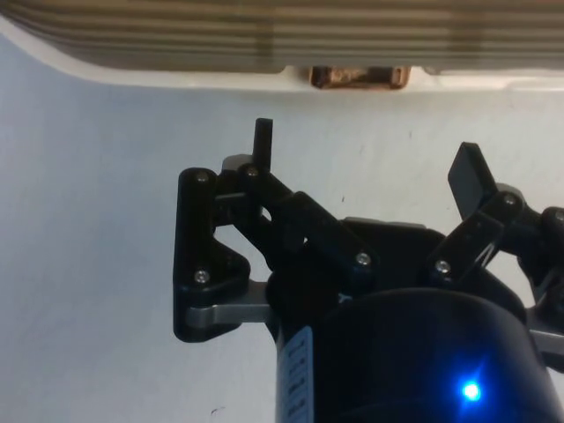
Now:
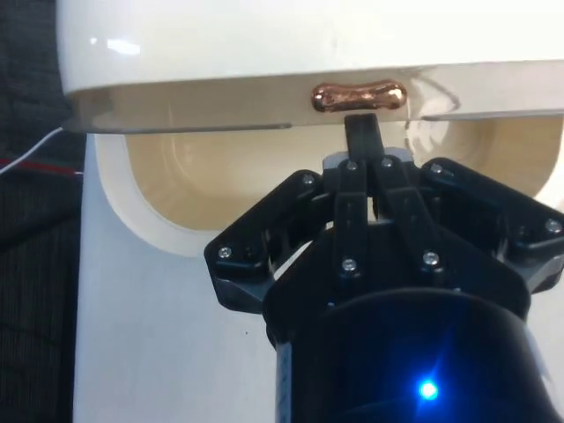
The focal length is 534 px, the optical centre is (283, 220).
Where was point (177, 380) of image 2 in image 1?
[104, 260]
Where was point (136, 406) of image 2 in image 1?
[51, 290]
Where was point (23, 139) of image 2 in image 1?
out of view
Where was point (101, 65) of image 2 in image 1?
out of view
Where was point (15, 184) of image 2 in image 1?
out of view
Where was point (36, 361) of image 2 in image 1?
out of view
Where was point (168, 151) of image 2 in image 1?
out of view
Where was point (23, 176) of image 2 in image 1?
out of view
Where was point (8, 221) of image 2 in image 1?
out of view
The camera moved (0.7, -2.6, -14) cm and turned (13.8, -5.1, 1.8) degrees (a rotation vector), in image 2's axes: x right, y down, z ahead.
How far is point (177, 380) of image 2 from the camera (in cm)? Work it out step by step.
Same point in image 1: (104, 260)
Lens distortion: small
Corrected for the turn = (104, 260) rotated by (-13.8, 5.1, -1.8) degrees = (152, 397)
Parallax in x = 152 - 177 = -25 px
Pixels from centre = 152 - 283 = -131 px
Depth = (focal length × move right - pixels from centre × move ahead) / parallax = (534 × 0.7 - (-131) × (-14)) / (-25) = (373.8 - 1834) / (-25) = -1460.2 / (-25) = 58.4 cm
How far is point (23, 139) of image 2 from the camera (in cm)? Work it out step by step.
Same point in image 1: out of view, so can't triangulate
Depth by eye ≈ 137.5 cm
